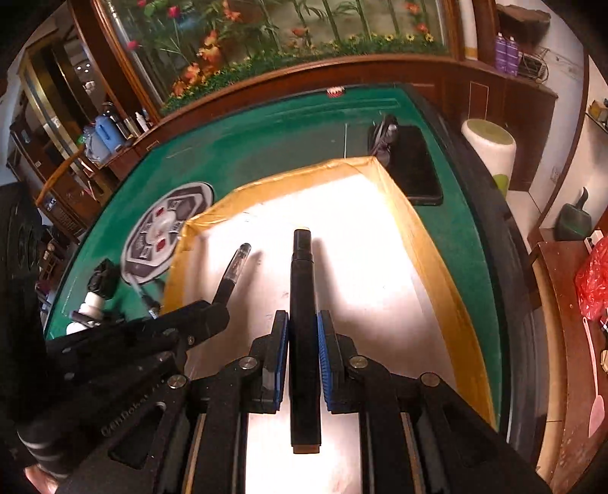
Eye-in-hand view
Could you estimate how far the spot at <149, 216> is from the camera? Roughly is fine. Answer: 13 inches
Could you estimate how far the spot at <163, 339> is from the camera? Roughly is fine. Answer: 4 inches
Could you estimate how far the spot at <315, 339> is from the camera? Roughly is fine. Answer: 4 inches
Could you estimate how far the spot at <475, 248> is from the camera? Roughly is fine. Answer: 6 inches
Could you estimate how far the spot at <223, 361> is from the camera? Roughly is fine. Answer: 6 inches
